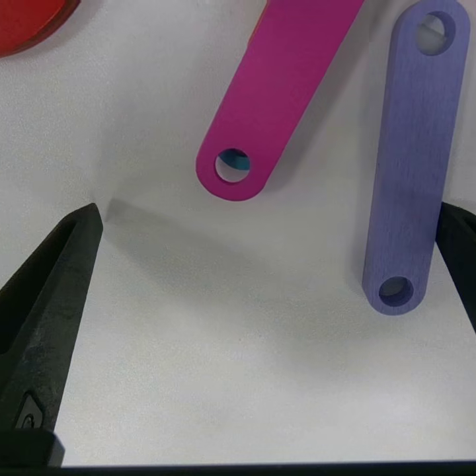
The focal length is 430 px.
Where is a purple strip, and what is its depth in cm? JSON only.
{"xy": [414, 165], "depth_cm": 11.7}
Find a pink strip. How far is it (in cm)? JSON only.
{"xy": [276, 93], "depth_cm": 10.9}
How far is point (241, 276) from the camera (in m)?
0.135
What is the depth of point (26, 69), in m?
0.115
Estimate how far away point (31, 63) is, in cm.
11.4
